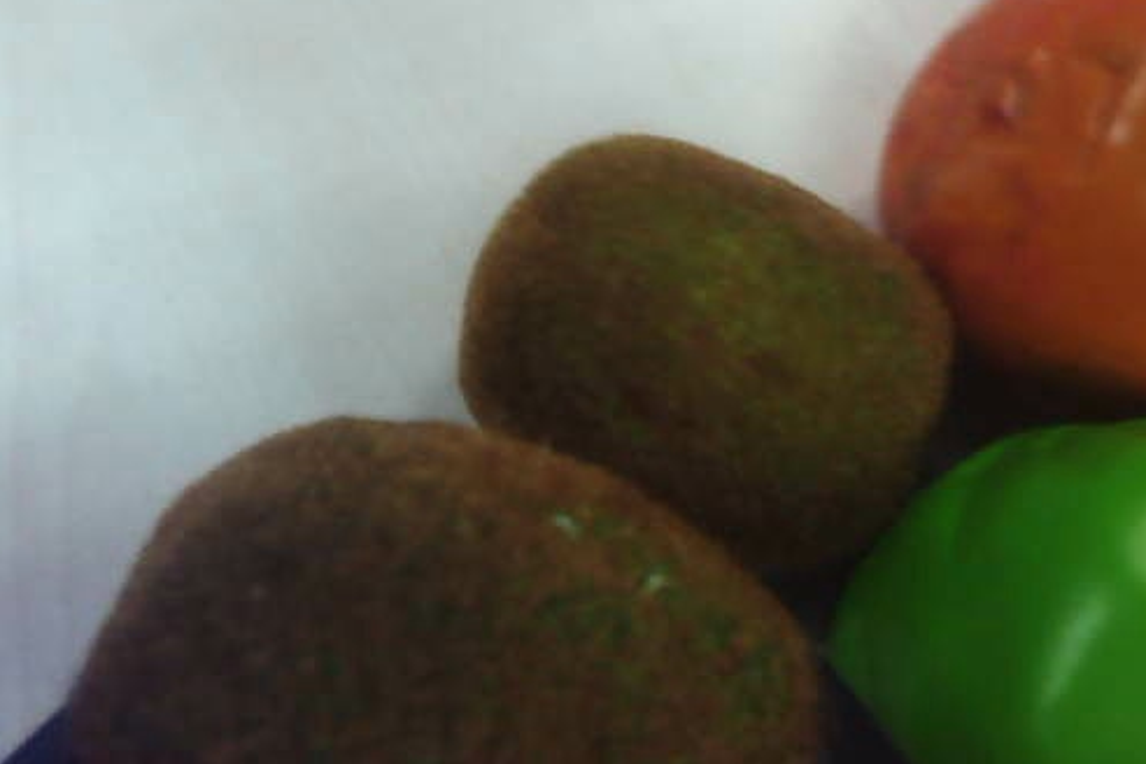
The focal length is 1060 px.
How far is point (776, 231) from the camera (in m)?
0.140
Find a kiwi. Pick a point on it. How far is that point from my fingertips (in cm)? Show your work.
Where the fingertips would meet: pixel (471, 674), depth ≈ 9.6 cm
Kiwi: pixel (387, 620), depth ≈ 8.0 cm
Forward = object depth − fingertip depth = 8.0 − 9.6 = -1.6 cm
Right of the fingertips ≈ -0.5 cm
Down from the fingertips ≈ -1.0 cm
Straight-line distance = √(forward² + right² + down²) = √((-1.6)² + (-0.5)² + (-1.0)²) = 2.0 cm
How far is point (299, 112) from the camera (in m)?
0.194
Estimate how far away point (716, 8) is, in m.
0.213
